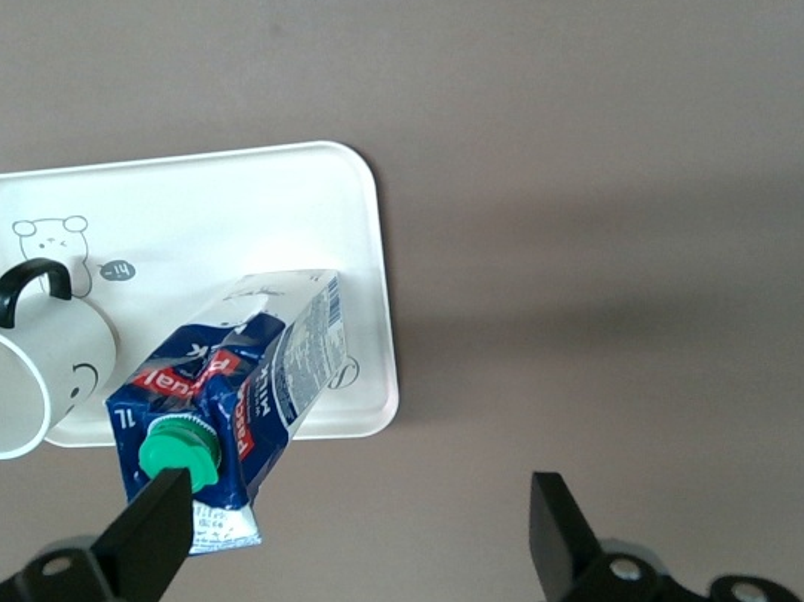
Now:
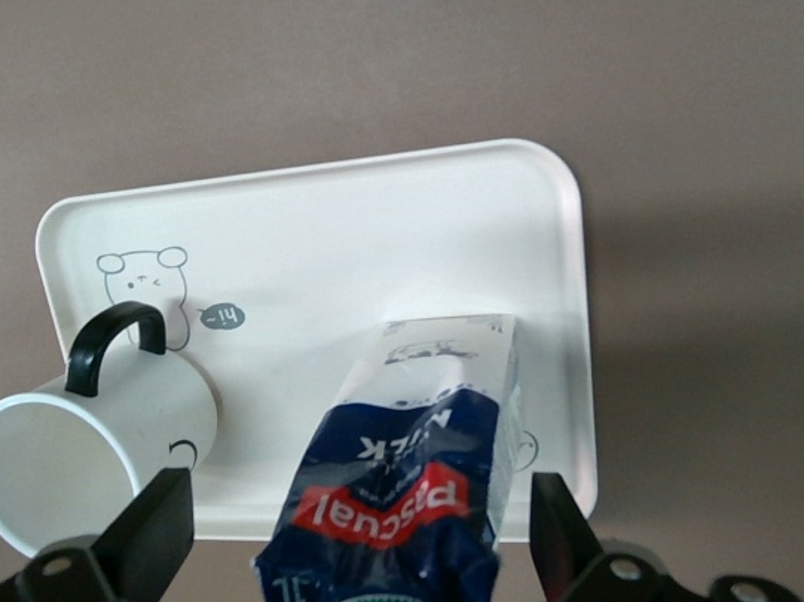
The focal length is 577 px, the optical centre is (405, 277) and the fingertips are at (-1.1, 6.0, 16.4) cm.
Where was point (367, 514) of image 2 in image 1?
[182, 382]
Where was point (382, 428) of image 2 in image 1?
[208, 339]
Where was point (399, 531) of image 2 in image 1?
[197, 389]
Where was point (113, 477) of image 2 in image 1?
[29, 389]
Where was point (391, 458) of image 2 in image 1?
[208, 355]
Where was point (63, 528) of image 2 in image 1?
out of view
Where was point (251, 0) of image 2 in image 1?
[131, 26]
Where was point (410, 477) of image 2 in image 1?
[209, 361]
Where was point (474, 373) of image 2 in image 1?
[274, 305]
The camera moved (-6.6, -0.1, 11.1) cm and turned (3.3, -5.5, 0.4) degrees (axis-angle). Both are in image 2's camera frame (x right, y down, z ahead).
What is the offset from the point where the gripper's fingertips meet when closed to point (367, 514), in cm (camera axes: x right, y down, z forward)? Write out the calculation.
In image 1: (182, 382)
Lens distortion: small
Corrected for the turn = (182, 382) rotated by (-3.3, 5.5, -0.4) degrees = (242, 414)
Parallax in x = 242 - 367 = -125 px
Pixels from centre = 242 - 405 = -163 px
Depth = (focal length * move right - pixels from centre * move ahead) / parallax = (577 * (-6.6) - (-163) * 11.1) / (-125) = (-3808.2 - (-1809.3)) / (-125) = -1998.9 / (-125) = 16.0 cm
Right of the camera = (x - centre x) * depth / focal length = (367 - 405) * 16.0 / 577 = -1.1 cm
Down from the camera = (y - centre y) * depth / focal length = (514 - 277) * 16.0 / 577 = 6.6 cm
From the fingertips = (right, down, depth) - fingertips = (-1.1, 6.6, 16.0) - (-1.1, 6.0, 16.4) = (0.0, 0.6, -0.4) cm
Between the fingers? yes
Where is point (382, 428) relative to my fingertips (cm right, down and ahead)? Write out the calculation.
In image 1: (208, 339)
Lens distortion: small
Corrected for the turn = (208, 339) rotated by (-3.3, 5.5, -0.4) degrees = (267, 372)
Parallax in x = 267 - 382 = -115 px
Pixels from centre = 267 - 405 = -138 px
Depth = (focal length * move right - pixels from centre * move ahead) / parallax = (577 * (-6.6) - (-138) * 11.1) / (-115) = (-3808.2 - (-1531.8)) / (-115) = -2276.4 / (-115) = 19.8 cm
Right of the camera = (x - centre x) * depth / focal length = (382 - 405) * 19.8 / 577 = -0.8 cm
Down from the camera = (y - centre y) * depth / focal length = (428 - 277) * 19.8 / 577 = 5.2 cm
From the fingertips = (right, down, depth) - fingertips = (-0.8, 5.2, 19.8) - (-1.1, 6.0, 16.4) = (0.3, -0.8, 3.4) cm
Between the fingers? no
